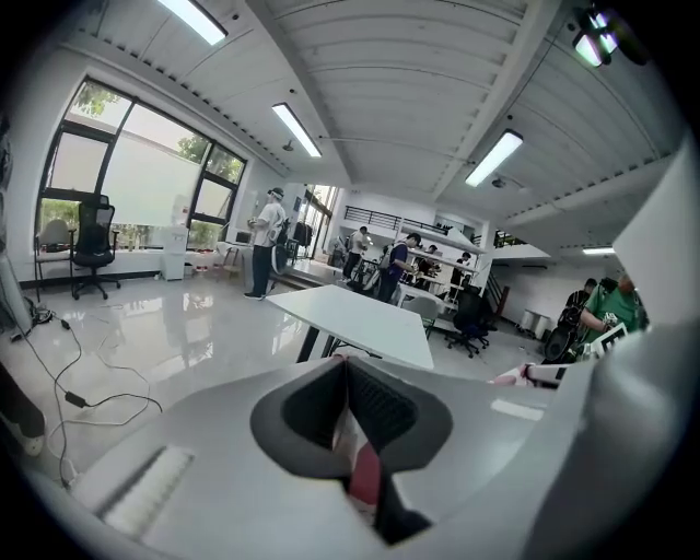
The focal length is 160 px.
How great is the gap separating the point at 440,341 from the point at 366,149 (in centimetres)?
370.3

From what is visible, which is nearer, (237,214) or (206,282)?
(206,282)

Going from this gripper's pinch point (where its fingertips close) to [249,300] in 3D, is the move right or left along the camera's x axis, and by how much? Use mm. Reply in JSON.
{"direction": "left", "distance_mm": 1472}

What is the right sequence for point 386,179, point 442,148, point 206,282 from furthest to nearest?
point 386,179 → point 206,282 → point 442,148

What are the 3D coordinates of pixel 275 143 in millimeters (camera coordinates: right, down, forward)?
(-1435, -2740, 2713)

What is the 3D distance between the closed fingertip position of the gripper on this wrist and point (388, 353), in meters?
0.457

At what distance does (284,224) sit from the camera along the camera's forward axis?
225.8 centimetres

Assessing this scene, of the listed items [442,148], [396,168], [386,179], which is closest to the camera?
[442,148]

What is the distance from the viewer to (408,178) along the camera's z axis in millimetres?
3036

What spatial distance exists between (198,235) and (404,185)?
457.0 centimetres

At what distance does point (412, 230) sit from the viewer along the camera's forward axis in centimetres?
305.9

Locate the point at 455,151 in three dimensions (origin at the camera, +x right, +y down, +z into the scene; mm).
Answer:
(1594, -1796, 1762)

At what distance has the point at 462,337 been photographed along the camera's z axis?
262.0cm

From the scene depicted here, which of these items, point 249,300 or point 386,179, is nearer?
point 249,300

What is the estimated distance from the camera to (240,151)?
2588mm

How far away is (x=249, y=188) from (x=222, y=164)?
2.636ft

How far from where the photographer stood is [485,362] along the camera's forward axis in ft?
6.802

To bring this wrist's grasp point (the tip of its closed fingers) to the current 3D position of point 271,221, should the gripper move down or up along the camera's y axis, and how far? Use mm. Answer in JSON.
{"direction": "up", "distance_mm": 807}

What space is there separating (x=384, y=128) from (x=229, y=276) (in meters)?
3.755

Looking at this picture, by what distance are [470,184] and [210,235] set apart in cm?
489.7

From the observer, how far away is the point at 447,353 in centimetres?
224.4

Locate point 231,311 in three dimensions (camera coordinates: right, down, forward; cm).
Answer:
(-145.5, 45.3, 185.4)

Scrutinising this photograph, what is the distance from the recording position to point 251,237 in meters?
2.698

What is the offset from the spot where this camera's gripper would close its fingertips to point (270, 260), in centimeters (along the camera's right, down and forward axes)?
(-110.6, -28.1, 221.5)

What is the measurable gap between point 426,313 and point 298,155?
3950mm

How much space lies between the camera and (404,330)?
72.0 centimetres

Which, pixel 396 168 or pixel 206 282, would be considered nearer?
pixel 206 282
